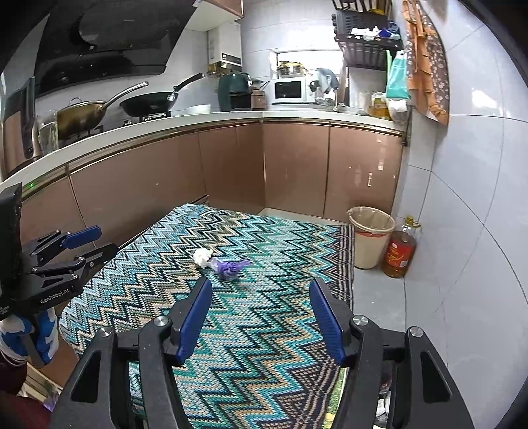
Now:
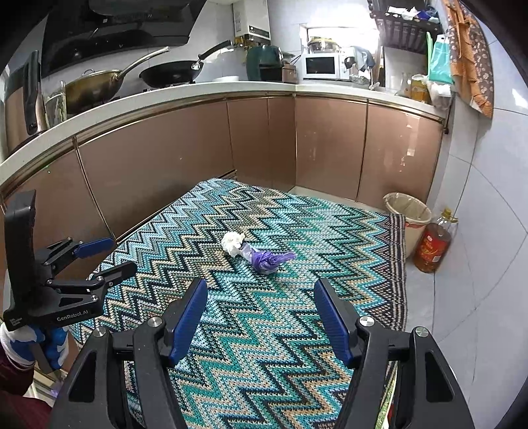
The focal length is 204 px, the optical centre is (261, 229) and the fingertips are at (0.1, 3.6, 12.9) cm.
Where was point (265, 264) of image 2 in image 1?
[228, 272]
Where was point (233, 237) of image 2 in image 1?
[202, 253]
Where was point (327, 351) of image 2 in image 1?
[281, 337]
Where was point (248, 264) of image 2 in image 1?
[216, 273]
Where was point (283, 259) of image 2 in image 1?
[244, 268]
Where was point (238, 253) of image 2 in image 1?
[207, 265]
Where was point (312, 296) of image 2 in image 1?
[267, 295]
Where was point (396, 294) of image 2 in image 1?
[342, 290]
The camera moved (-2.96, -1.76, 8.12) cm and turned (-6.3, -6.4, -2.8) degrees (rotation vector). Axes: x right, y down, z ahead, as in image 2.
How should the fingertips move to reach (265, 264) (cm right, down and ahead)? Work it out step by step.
In image 1: (228, 272)
Lens distortion: small
Without the rotation = (228, 272) rotated by (6.3, 6.4, 2.8) degrees = (250, 248)
Shift in y = 248 - 264 = -16 px
Pixels from centre = 248 - 229 = 19 px
Depth = (focal length * move down - pixels from centre * move ahead) / shift = (204 * (-1.76) - 19 * 8.12) / (-16) = (-359.04 - 154.28) / (-16) = -513.32 / (-16) = 32.1 cm
Right of the camera = (x - centre x) * depth / focal length = (265 - 261) * 32.1 / 204 = 0.6 cm
Down from the camera = (y - centre y) * depth / focal length = (264 - 229) * 32.1 / 204 = 5.5 cm
From the fingertips = (right, down, depth) - fingertips = (0.6, 5.5, 32.1) - (0.1, 3.6, 12.9) = (0.5, 1.9, 19.2) cm
Would the fingertips close on that exact spot? no
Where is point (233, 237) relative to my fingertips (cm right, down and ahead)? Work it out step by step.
In image 1: (202, 253)
Lens distortion: too large to triangulate
Depth ≈ 37.8 cm
Right of the camera = (x - centre x) * depth / focal length = (233 - 261) * 37.8 / 204 = -5.2 cm
Down from the camera = (y - centre y) * depth / focal length = (237 - 229) * 37.8 / 204 = 1.5 cm
From the fingertips = (right, down, depth) - fingertips = (-5.2, 1.5, 37.8) - (0.1, 3.6, 12.9) = (-5.3, -2.1, 24.9) cm
Would the fingertips close on that exact spot? no
